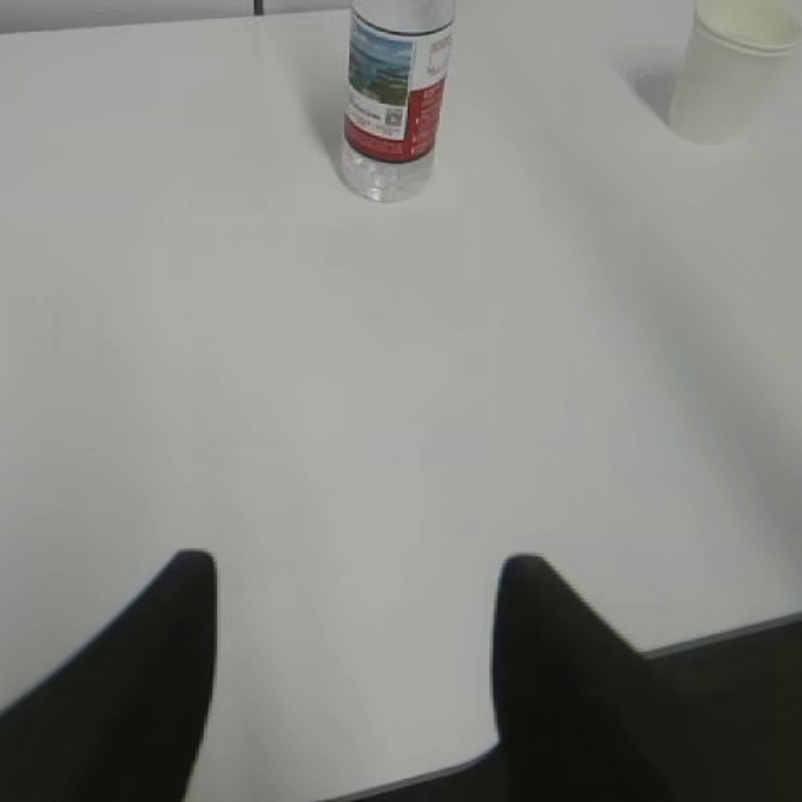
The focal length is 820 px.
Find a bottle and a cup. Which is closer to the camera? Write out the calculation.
Bottle: pixel (393, 104), depth ≈ 48.2 cm
Cup: pixel (730, 67), depth ≈ 55.5 cm
Compare the depths: 48.2 < 55.5
Closer to the camera: bottle
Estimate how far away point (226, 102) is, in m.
0.606
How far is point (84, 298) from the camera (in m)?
0.476
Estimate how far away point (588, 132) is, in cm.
60.2
